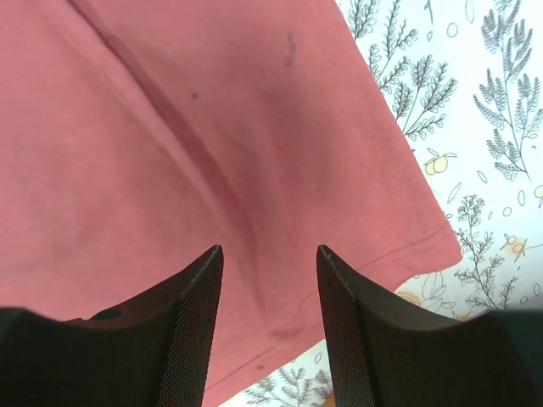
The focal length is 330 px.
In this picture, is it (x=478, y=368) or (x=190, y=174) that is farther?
(x=190, y=174)

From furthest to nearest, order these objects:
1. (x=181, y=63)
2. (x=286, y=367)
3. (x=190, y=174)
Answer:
1. (x=286, y=367)
2. (x=190, y=174)
3. (x=181, y=63)

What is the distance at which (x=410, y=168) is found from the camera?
189 mm

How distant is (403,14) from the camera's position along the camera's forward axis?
15.8 cm

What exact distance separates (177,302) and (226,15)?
0.130 metres

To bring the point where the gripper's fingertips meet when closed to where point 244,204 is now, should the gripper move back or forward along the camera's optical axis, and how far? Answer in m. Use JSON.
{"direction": "forward", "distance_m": 0.037}

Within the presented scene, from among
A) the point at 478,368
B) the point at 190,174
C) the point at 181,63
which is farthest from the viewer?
the point at 190,174

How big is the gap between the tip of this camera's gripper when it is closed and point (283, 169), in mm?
51

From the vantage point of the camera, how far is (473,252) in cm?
21.7

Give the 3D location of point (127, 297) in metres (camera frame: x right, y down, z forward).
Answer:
(-0.087, 0.054, 0.200)

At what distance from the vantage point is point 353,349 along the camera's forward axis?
80mm

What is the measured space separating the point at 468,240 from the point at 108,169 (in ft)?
0.719

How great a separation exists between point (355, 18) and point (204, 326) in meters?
0.150

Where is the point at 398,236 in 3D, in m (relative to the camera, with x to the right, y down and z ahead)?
(0.078, 0.018, 0.206)

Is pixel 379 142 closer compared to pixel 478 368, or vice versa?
pixel 478 368

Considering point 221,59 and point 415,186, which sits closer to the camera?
point 221,59

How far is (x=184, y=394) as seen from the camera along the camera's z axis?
86 millimetres

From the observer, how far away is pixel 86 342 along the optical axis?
4.6cm

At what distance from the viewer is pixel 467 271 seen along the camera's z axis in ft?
0.731

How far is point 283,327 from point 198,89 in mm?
157

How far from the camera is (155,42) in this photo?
0.151 m

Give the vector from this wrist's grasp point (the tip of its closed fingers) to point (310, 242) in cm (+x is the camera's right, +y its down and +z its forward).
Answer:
(2.4, 0.2, 5.1)

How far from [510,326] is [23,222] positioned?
0.694 feet

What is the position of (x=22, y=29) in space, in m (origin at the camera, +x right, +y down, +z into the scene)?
(-0.108, -0.077, 0.143)

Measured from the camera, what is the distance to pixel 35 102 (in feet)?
0.507

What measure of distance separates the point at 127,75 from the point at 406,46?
0.446 ft

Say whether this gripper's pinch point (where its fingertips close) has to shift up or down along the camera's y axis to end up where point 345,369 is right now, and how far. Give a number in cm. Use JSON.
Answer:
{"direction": "down", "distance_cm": 2.4}
